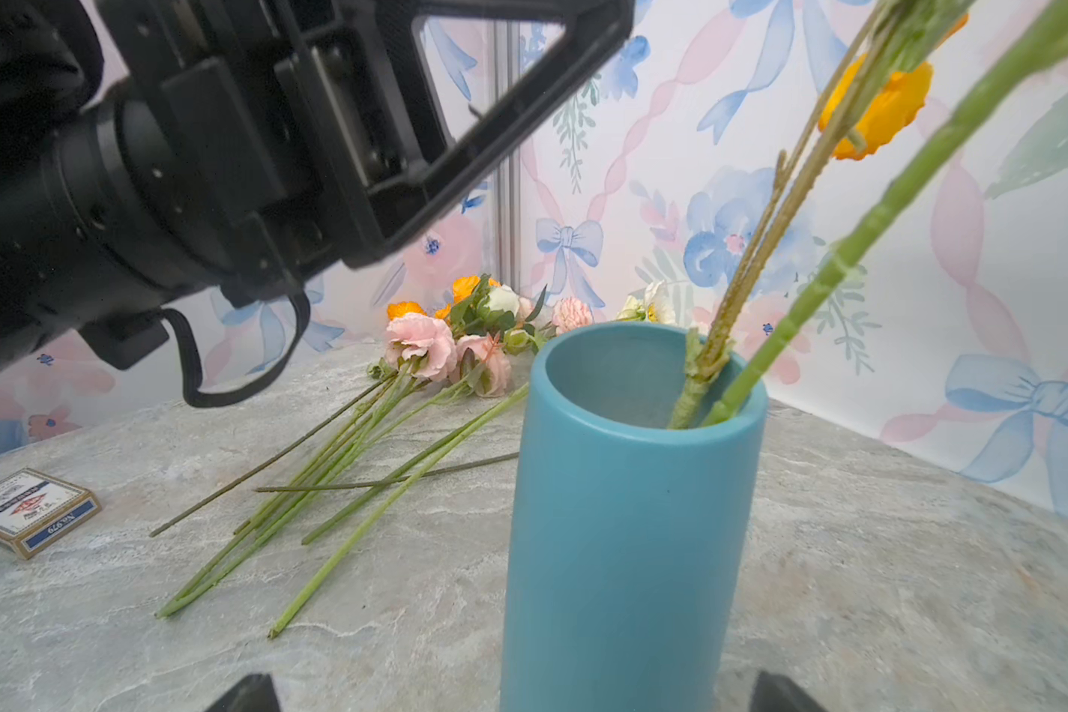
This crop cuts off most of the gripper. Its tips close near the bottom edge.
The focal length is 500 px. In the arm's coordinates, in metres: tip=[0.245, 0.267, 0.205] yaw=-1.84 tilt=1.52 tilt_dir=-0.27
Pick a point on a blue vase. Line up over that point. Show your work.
Blue vase: at (635, 498)
Going straight down, the gripper lands: below the image
Gap right in the image ~ 0.035 m
Gap up in the image ~ 0.051 m
Image right, in the arm's axes = (cos(yaw), sin(yaw)) = (cos(-1.84), sin(-1.84)) = (-0.266, -0.964)
Image up, in the arm's axes = (-sin(yaw), cos(yaw)) = (0.964, -0.266)
Move = gap right * image right + gap up * image up = 0.035 * (-0.266, -0.964) + 0.051 * (0.964, -0.266) = (0.040, -0.047) m
New position = tip + move = (0.245, 0.267) + (0.040, -0.047) = (0.285, 0.220) m
Distance to move = sqrt(0.040**2 + (-0.047)**2) = 0.062 m
Lined up already (within 0.02 m)? 0.062 >= 0.02, so no
